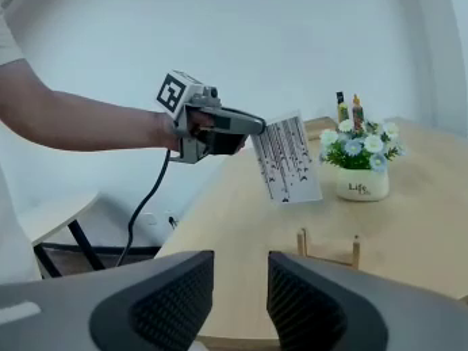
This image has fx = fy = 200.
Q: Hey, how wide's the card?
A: 8.2 cm.
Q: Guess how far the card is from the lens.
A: 30.2 cm.
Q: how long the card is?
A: 12.8 cm.
